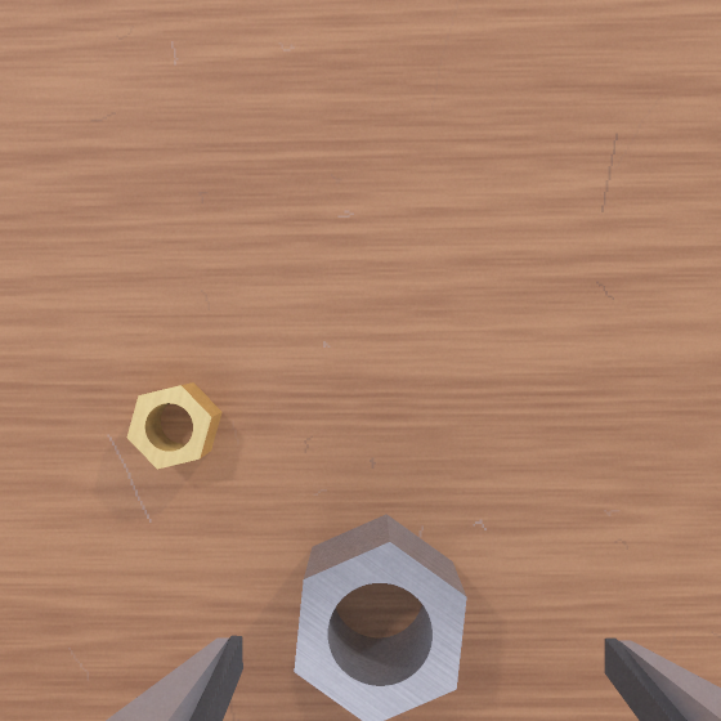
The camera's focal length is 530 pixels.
**my fingertips and the nut at (155, 435): how far apart? (Unit: centimetres) Answer in a sentence.**
The separation between the fingertips and the nut at (155, 435) measures 7.1 centimetres.

**Tell me the end-effector-frame translation to the nut at (394, 659). (Unit: centimetres) Answer in a sentence.**
The TCP reaches the nut at (394, 659) after a tool-frame translation of 0.5 centimetres left, 0.7 centimetres down and 0.9 centimetres forward.

**What's the approach distance from the fingertips to the point at (686, 169)? (Unit: centimetres) Answer in a sentence.**
In the pointing direction, the distance still to close between the jaws and the point at (686, 169) is 1.7 centimetres.

**Work out how much the end effector should move sideways and vertically to point at the point at (251, 157). (Unit: centimetres) Answer in a sentence.**
The end effector points straight at the point at (251, 157) after shifting 3.6 centimetres left and 10.2 centimetres up.

**Say whether the point at (330, 140) is less than 20 centimetres from the pincer tips.**
yes

**Up or down relative to the camera picture to get the arm pointing at the point at (686, 169)? Answer in a sentence.**
In this camera frame, the fingers aim at the point at (686, 169) once they move up.

**the depth at the point at (251, 157)? (Unit: centimetres) Answer in a sentence.**
From the lens, the point at (251, 157) is about 11.7 centimetres away.

